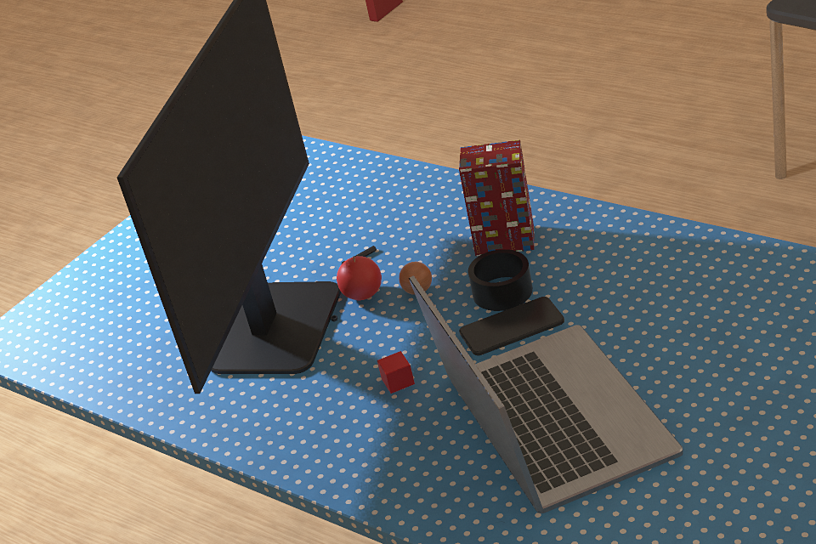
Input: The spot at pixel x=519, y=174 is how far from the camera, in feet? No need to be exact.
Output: 7
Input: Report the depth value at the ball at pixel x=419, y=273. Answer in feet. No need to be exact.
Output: 7
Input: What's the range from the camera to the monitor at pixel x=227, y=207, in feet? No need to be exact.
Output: 7
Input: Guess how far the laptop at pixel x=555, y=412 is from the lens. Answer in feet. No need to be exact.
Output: 6
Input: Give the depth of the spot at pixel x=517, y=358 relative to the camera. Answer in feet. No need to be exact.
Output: 7
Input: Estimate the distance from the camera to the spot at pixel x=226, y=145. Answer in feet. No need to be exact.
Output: 7
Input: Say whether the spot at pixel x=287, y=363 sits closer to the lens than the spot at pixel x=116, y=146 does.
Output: yep
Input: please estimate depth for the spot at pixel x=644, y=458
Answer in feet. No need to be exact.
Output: 6
